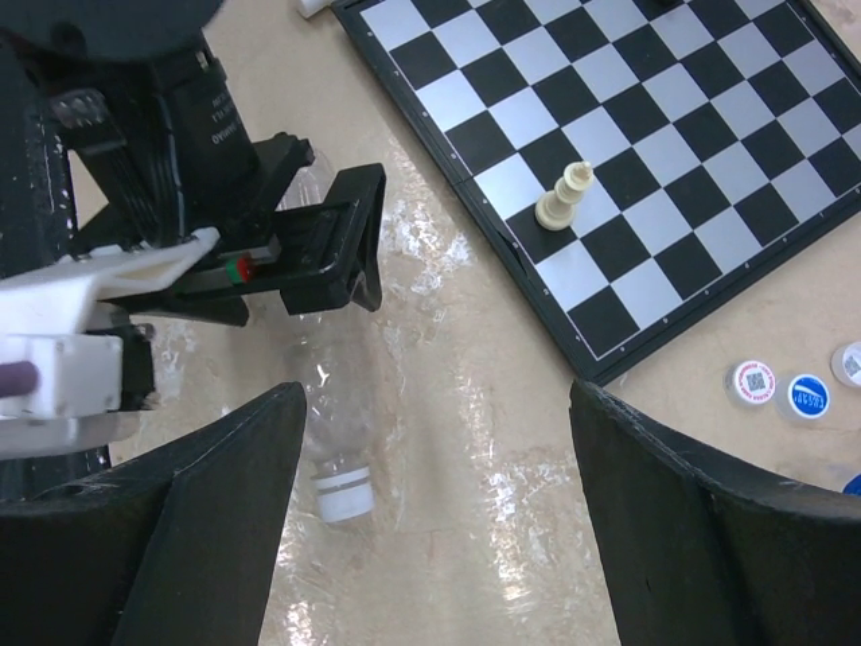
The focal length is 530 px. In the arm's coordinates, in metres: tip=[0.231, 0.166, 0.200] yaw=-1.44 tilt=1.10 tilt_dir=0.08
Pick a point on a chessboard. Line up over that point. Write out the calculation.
Chessboard: at (713, 111)
Going straight down, the gripper lands at: (412, 425)
Error right in the picture ≈ 0.208 m
Error up in the picture ≈ 0.218 m
Picture right, in the arm's axes = (cos(yaw), sin(yaw)) = (cos(-1.44), sin(-1.44)) = (0.130, -0.991)
Picture up, in the arm's axes = (-sin(yaw), cos(yaw)) = (0.991, 0.130)
Move = error right · picture right + error up · picture up = 0.208 · (0.130, -0.991) + 0.218 · (0.991, 0.130) = (0.243, -0.178) m
Target = tip + move = (0.231, 0.166) + (0.243, -0.178) = (0.474, -0.012) m
Length of the move = √(0.243² + (-0.178)²) = 0.301 m
Lined up before the move (within 0.02 m)? 0.301 ≥ 0.02, so no
